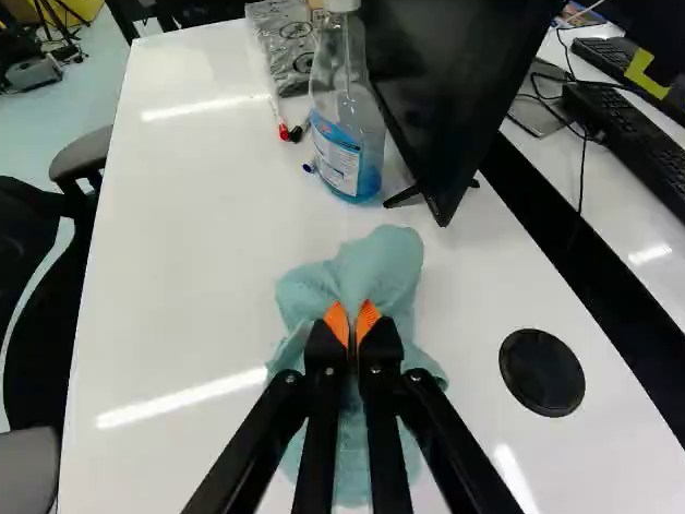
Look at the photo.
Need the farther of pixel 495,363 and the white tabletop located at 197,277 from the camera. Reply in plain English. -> Probably the white tabletop located at 197,277.
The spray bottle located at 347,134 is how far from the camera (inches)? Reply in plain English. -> Around 11.8 inches.
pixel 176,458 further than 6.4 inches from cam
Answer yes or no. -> yes
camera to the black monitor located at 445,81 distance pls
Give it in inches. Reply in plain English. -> Its depth is about 9.8 inches.
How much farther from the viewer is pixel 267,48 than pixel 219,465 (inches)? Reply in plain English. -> Depth difference is 20.6 inches.
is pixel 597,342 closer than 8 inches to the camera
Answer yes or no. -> no
